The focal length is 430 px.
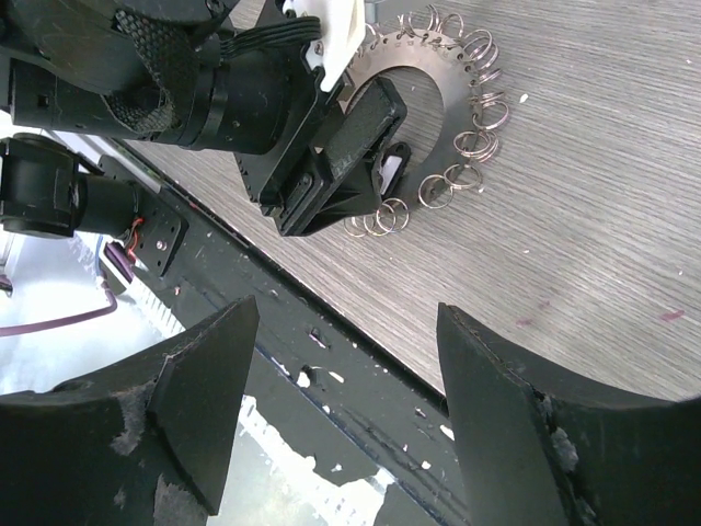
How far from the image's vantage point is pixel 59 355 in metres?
0.566

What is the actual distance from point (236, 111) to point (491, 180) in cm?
16.5

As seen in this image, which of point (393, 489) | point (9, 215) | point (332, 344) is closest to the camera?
point (393, 489)

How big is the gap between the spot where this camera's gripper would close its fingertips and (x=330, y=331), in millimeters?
188

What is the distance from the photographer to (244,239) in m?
0.398

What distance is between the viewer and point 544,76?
260 millimetres

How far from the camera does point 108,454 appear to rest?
0.062 meters

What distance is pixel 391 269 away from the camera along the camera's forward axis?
30.8cm

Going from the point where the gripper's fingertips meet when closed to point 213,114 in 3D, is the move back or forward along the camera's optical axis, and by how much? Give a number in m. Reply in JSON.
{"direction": "forward", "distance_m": 0.030}

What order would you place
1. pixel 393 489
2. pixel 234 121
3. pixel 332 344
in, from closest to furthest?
1. pixel 234 121
2. pixel 393 489
3. pixel 332 344

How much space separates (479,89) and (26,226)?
39.4 cm

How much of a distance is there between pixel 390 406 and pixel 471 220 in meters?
0.139

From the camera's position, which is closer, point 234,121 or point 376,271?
point 234,121

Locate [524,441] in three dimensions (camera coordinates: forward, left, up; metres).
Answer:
(0.077, -0.031, -0.032)

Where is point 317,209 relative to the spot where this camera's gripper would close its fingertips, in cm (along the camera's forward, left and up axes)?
(8.2, 1.6, 4.6)

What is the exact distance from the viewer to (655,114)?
0.747ft

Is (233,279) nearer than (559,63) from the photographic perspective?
No

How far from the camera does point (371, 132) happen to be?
19.6cm

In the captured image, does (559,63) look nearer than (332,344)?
Yes

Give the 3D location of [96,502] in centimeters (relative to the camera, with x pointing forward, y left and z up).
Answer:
(6.4, 3.8, -3.6)

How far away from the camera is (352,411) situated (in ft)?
1.039

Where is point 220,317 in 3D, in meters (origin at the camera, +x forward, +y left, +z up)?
(0.124, 0.038, -0.016)

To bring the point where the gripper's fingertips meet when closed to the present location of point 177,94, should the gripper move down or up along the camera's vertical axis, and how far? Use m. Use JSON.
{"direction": "up", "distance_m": 0.081}

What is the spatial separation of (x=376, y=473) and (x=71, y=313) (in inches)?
18.44

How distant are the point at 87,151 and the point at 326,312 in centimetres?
44.7

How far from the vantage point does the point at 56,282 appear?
58.6 cm

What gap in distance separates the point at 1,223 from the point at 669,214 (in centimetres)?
49.9
